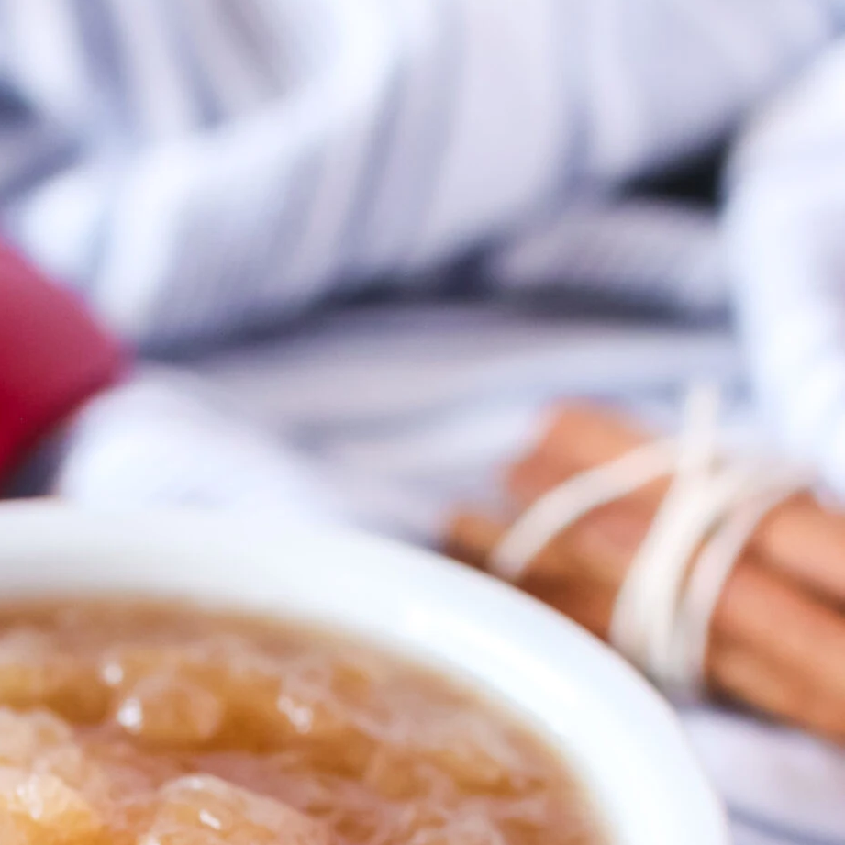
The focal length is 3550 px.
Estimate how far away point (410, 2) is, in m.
0.410
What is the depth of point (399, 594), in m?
0.293
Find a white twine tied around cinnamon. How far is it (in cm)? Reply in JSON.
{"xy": [670, 541], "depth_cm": 33.7}
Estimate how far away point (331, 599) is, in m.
0.297
